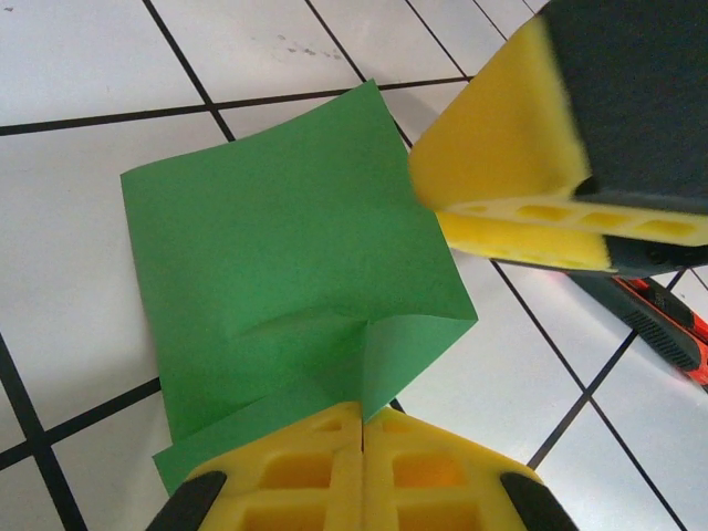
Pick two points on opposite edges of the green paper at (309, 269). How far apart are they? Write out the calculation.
True size ≈ 9.9 cm
Endpoints: (151, 328), (436, 222)
Size in pixels = √((436 - 151)² + (328 - 222)²) = 304 px
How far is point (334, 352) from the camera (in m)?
0.15
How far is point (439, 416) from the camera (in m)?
0.17
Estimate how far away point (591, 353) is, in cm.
23.2
